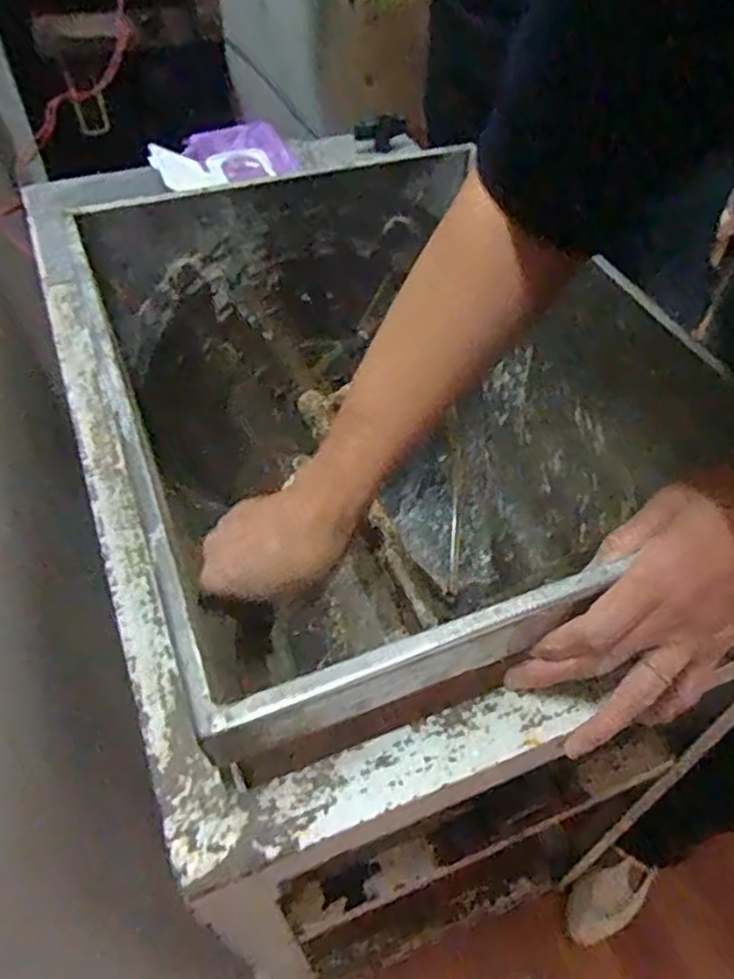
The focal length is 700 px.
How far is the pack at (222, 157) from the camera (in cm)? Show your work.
Edges: (154, 170), (287, 145)
True size ≈ 13.6 cm
Apparent size = √((287 - 154)² + (170 - 145)²) = 135 px
Depth = focal length · true size / apparent size = 700 · 13.6 / 135 = 70.5 cm
